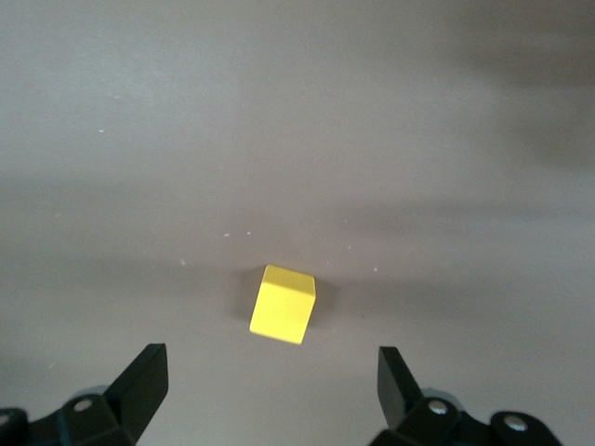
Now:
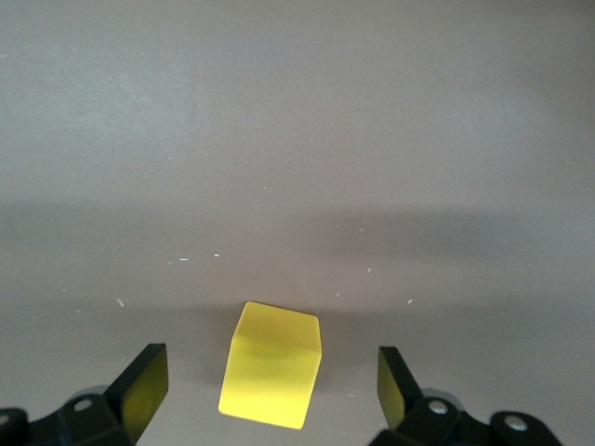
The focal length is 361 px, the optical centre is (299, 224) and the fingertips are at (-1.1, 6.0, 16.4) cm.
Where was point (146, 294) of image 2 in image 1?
[200, 256]
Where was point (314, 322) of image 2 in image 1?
[312, 280]
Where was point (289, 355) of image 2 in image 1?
[295, 297]
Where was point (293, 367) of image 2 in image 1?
[297, 305]
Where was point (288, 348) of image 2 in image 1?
[294, 293]
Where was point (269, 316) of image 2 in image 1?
[282, 274]
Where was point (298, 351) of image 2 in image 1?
[301, 295]
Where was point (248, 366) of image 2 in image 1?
[269, 302]
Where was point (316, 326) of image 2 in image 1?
[313, 282]
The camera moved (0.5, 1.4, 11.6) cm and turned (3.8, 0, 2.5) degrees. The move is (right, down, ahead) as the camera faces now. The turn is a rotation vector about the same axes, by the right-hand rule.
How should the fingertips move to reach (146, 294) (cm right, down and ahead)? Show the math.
Match in image 1: (200, 256)
Lens distortion: small
Without the rotation = (200, 256) rotated by (-3.8, 0, -2.5) degrees = (201, 285)
Parallax in x = 201 - 146 = 55 px
Pixels from centre = 201 - 299 = -98 px
Depth = (focal length × move right - pixels from centre × move ahead) / parallax = (361 × 0.5 - (-98) × 11.6) / 55 = (180.5 - (-1136.8)) / 55 = 1317.3 / 55 = 24.0 cm
Right of the camera = (x - centre x) × depth / focal length = (146 - 299) × 24.0 / 361 = -10.2 cm
Down from the camera = (y - centre y) × depth / focal length = (294 - 224) × 24.0 / 361 = 4.7 cm
From the fingertips = (right, down, depth) - fingertips = (-10.2, 4.7, 24.0) - (-1.1, 6.0, 16.4) = (-9.1, -1.3, 7.6) cm
Is that point where the fingertips would close? no
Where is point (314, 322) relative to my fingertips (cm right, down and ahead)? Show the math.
Match in image 1: (312, 280)
Lens distortion: small
Without the rotation = (312, 280) rotated by (-3.8, 0, -2.5) degrees = (315, 304)
Parallax in y = 304 - 322 = -18 px
Pixels from centre = 304 - 224 = 80 px
Depth = (focal length × move down - pixels from centre × move ahead) / parallax = (361 × 1.4 - 80 × 11.6) / (-18) = (505.4 - 928) / (-18) = -422.6 / (-18) = 23.5 cm
Right of the camera = (x - centre x) × depth / focal length = (314 - 299) × 23.5 / 361 = 1.0 cm
Down from the camera = (y - centre y) × depth / focal length = (322 - 224) × 23.5 / 361 = 6.4 cm
From the fingertips = (right, down, depth) - fingertips = (1.0, 6.4, 23.5) - (-1.1, 6.0, 16.4) = (2.1, 0.4, 7.1) cm
Is that point where the fingertips would close? no
